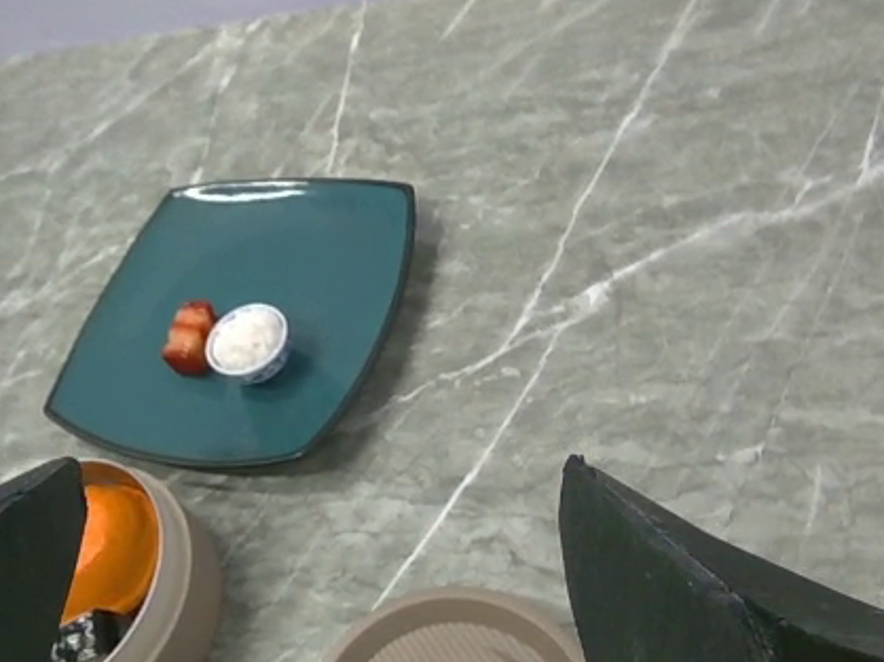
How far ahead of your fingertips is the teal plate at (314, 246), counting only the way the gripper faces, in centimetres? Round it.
27 cm from the fingertips.

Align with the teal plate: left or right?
Easy: left.

